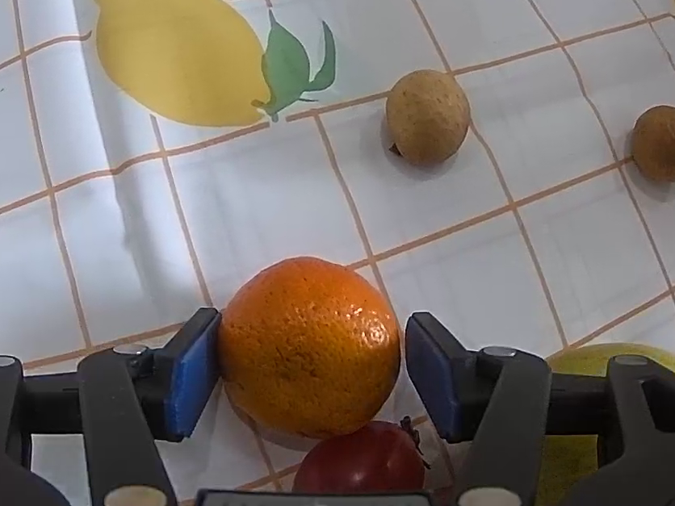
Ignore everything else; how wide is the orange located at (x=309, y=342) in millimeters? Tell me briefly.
About 41 mm across.
